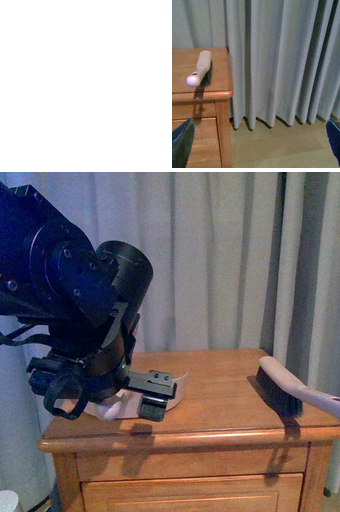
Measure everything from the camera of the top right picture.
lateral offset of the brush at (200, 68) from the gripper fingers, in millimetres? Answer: Looks like 120 millimetres to the left.
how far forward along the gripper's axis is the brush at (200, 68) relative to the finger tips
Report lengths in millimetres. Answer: Approx. 290 millimetres.
